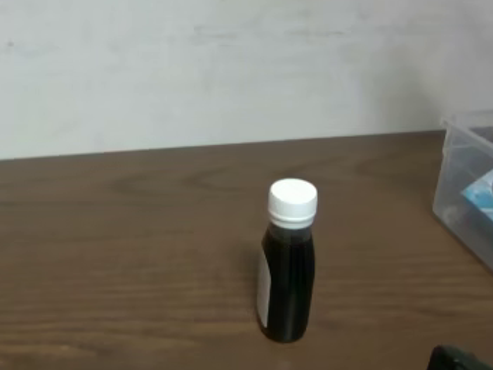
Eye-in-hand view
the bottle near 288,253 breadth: 3cm
